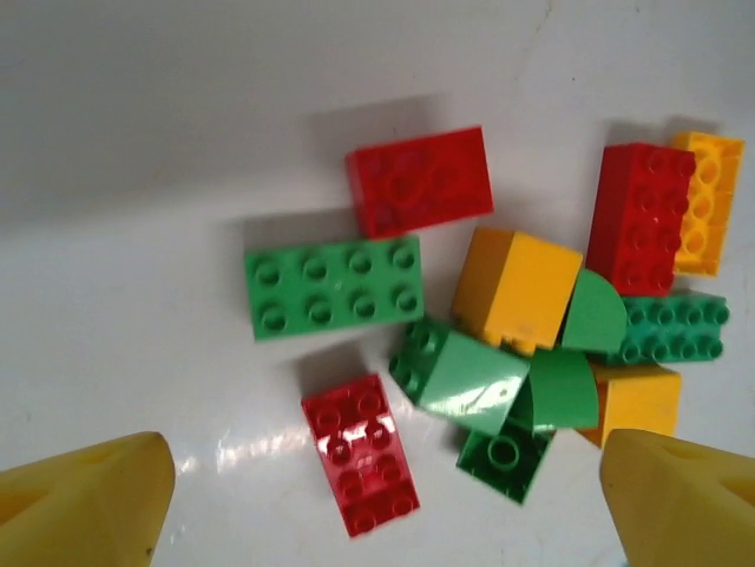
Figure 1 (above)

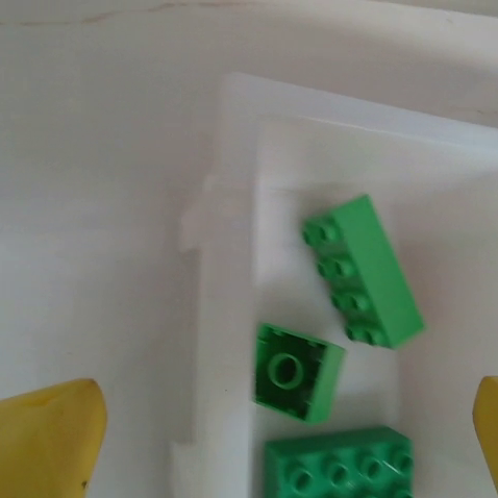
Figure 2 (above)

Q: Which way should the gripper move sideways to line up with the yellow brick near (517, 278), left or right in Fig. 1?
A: Right
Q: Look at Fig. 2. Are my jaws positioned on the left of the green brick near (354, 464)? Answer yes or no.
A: Yes
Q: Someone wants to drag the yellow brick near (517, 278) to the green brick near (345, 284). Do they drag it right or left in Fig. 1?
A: Left
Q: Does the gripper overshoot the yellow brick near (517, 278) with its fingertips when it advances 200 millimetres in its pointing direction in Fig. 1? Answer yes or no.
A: Yes
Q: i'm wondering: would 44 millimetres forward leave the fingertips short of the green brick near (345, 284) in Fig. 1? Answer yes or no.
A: Yes
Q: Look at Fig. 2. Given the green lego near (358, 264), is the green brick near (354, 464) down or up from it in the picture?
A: Down
